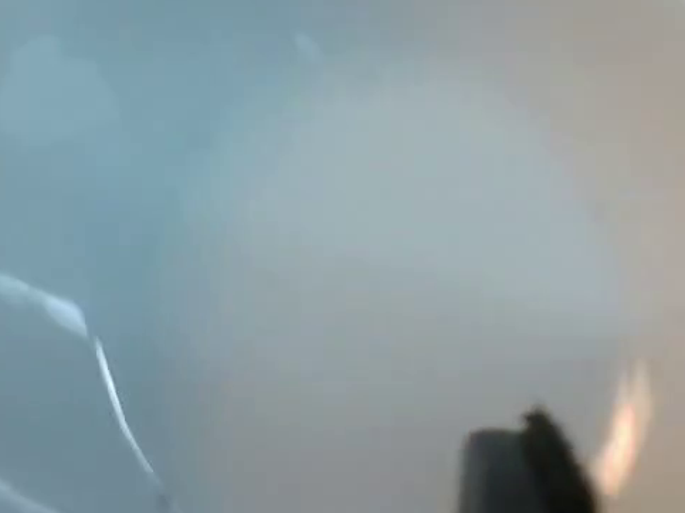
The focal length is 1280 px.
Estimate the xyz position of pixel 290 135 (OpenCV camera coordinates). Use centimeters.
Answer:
(-0.8, -1.8, 18.7)

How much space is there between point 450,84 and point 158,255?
5.1 cm

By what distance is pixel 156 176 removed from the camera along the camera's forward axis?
192 millimetres

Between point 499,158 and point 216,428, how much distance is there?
5.8 cm

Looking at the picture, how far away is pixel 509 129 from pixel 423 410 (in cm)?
4.1

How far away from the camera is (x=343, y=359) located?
18.6 centimetres

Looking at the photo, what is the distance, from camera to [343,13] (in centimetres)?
18.0

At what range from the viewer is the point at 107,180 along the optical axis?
19.2 centimetres

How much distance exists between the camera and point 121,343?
0.193 metres

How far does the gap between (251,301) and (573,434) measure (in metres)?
0.050

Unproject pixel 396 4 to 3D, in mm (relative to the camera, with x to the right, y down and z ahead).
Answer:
(8, -35, 178)

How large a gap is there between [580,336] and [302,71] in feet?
0.177

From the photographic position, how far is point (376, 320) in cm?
18.5

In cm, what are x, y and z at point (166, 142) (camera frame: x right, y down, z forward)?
(-2.6, -1.7, 19.1)

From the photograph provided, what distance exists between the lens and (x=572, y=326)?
17.6 cm

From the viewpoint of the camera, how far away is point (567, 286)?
0.176 meters

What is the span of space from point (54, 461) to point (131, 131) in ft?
0.165

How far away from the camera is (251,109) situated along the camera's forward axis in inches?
7.37
